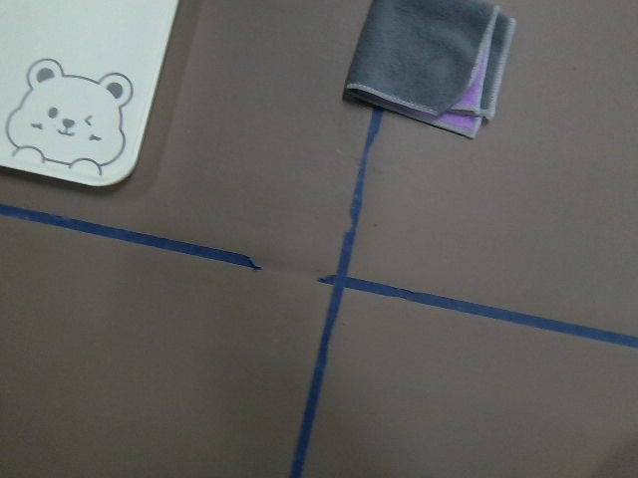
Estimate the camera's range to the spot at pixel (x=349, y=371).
41.6 centimetres
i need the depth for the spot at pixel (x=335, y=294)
42.2 centimetres
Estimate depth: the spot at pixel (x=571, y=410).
41.4 centimetres
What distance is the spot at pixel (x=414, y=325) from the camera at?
42.0 centimetres
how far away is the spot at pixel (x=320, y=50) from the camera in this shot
44.0 centimetres
